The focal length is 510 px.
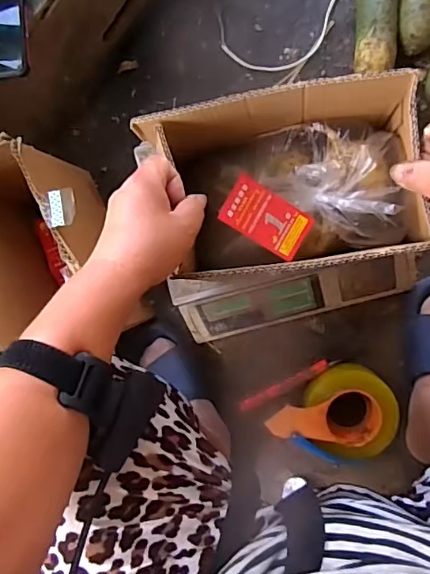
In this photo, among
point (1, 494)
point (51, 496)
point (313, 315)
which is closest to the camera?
point (1, 494)

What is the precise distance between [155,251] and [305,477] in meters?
0.529

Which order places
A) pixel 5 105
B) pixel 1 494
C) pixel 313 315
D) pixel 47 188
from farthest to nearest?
pixel 313 315, pixel 5 105, pixel 47 188, pixel 1 494

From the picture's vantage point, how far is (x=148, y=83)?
0.791 metres

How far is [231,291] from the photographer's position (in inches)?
27.31

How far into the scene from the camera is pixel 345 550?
1.264ft

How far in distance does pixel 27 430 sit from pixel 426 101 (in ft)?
2.197

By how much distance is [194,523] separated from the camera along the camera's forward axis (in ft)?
1.392

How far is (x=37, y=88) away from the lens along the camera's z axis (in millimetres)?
673

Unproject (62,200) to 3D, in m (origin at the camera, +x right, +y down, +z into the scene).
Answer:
(-0.177, -0.100, 0.579)

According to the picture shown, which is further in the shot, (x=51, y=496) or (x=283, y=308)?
(x=283, y=308)

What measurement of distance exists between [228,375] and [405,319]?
274 mm

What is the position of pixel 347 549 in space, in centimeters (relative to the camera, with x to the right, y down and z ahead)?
(9.7, 19.2, 38.5)

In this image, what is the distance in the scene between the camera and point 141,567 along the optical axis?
15.73 inches

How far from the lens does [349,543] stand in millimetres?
387

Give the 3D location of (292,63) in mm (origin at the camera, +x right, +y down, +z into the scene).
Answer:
(116, -335, 739)

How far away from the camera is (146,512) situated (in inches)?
15.84

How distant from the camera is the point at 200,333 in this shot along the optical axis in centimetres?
75.4

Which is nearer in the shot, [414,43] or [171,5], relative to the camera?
[414,43]

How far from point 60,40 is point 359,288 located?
1.743 ft

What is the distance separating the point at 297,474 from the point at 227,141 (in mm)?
508

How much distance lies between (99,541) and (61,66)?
0.593 metres
